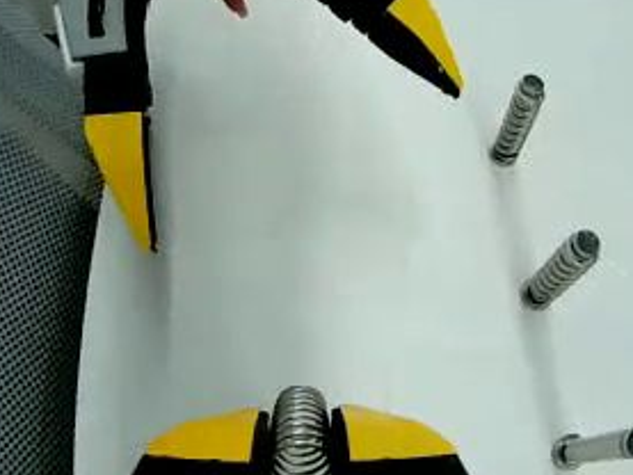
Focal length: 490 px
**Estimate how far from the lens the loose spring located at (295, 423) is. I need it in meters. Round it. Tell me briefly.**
The loose spring located at (295, 423) sits about 0.12 m away.

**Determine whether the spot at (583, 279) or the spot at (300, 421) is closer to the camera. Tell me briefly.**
The spot at (300, 421) is closer to the camera.

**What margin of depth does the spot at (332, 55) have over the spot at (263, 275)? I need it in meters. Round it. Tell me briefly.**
Close to 0.06 m.

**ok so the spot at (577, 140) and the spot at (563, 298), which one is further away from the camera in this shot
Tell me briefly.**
The spot at (577, 140) is further.

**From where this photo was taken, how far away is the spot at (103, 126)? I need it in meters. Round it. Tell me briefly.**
Looks like 0.15 m.

